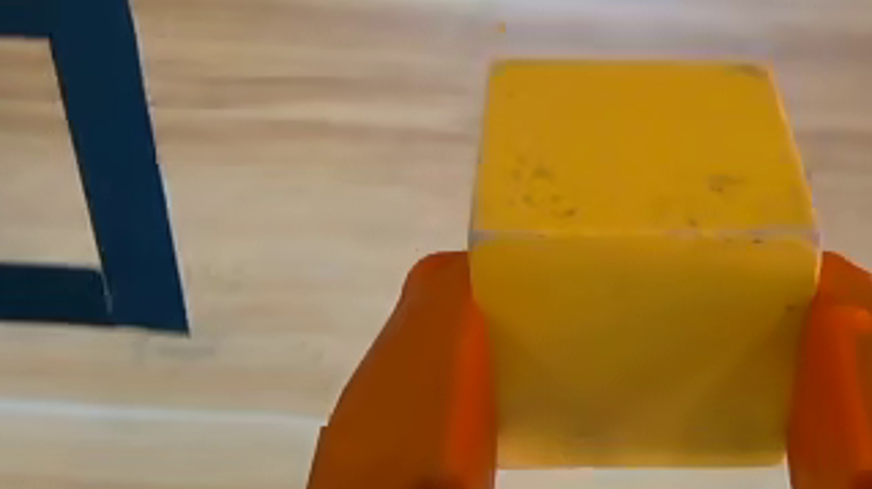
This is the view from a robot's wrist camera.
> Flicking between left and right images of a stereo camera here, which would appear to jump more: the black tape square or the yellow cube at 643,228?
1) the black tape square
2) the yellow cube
2
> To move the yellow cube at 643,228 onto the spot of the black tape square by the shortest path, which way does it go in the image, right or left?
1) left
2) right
1
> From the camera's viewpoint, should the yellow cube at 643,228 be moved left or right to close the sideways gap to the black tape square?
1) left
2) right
1
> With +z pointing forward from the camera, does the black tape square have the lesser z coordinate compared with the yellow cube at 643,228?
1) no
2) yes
1
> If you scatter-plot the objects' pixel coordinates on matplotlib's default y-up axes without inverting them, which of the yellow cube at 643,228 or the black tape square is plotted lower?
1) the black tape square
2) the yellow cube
1
